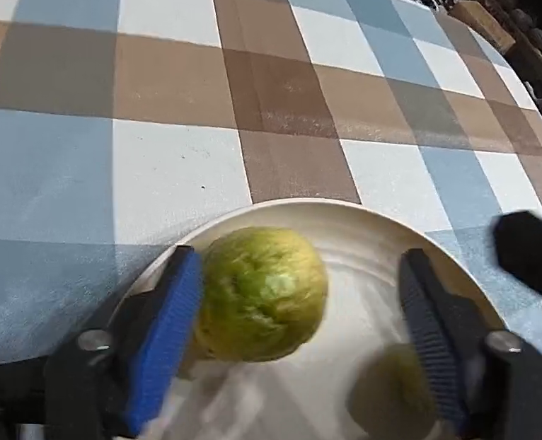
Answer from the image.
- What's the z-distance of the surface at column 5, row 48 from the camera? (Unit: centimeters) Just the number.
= 20.6
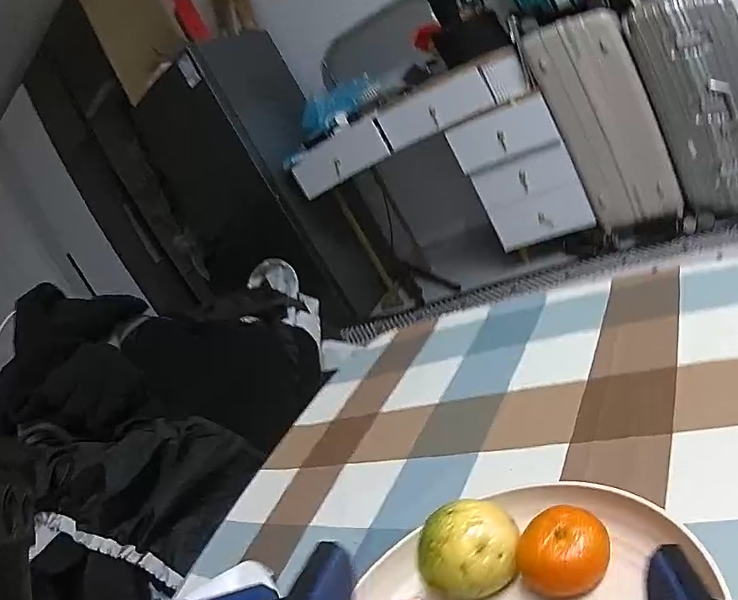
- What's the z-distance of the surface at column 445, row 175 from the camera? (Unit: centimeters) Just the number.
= 221.2
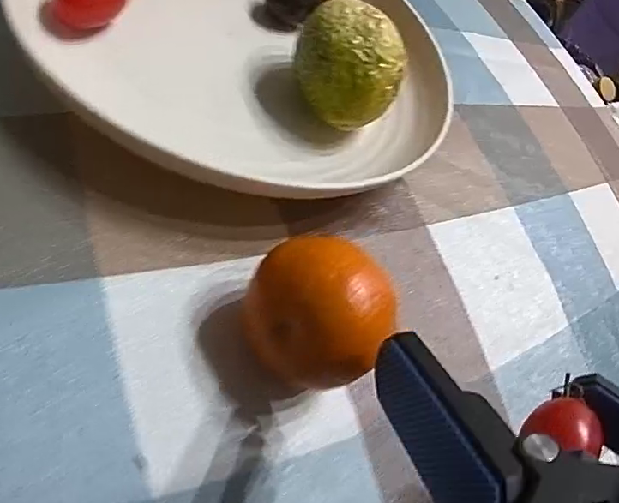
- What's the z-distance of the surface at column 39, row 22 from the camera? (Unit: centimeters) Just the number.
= 19.1
